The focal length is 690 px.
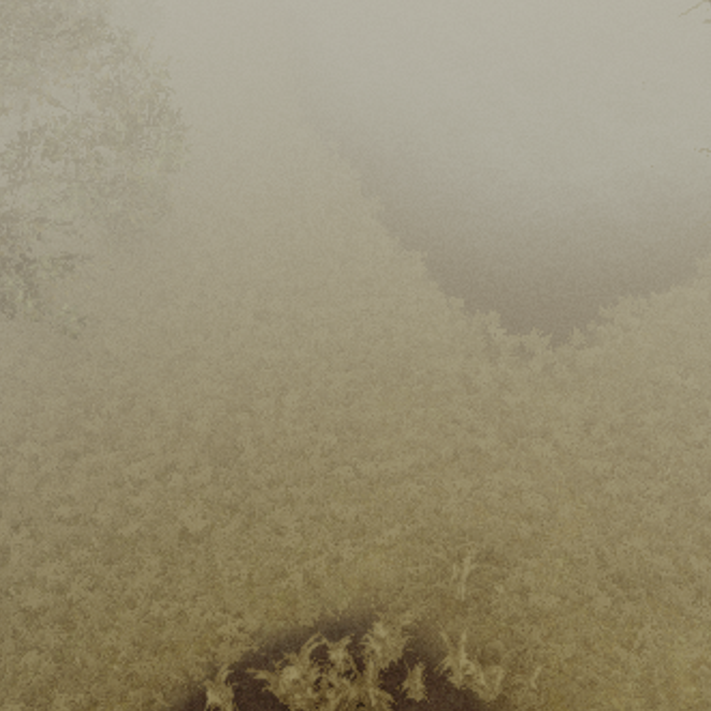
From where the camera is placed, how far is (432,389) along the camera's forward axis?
1869 centimetres

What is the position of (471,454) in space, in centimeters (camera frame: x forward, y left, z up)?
(1641, -271, -236)

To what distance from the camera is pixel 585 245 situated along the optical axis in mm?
22873

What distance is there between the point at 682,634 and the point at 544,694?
2.95 meters

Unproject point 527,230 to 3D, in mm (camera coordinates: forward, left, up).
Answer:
(23988, -5799, 4219)

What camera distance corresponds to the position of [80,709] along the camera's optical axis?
517 inches

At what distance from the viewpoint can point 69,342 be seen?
21766 millimetres

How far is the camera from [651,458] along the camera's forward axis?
52.1 ft

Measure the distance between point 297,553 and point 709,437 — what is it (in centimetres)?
967

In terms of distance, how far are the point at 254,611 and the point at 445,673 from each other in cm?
415

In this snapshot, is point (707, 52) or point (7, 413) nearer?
point (7, 413)

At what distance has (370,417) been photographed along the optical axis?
1786cm

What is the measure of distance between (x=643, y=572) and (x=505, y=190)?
54.0ft

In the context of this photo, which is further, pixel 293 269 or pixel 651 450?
pixel 293 269

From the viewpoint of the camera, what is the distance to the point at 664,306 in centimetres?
1960

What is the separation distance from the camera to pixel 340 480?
1654 centimetres

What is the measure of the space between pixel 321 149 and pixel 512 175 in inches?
332

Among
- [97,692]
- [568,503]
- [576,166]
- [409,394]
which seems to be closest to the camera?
[97,692]

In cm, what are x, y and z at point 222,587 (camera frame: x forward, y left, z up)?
(1486, 297, -513)

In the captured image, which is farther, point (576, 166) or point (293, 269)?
point (576, 166)

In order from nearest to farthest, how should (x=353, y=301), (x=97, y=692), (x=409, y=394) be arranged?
(x=97, y=692), (x=409, y=394), (x=353, y=301)
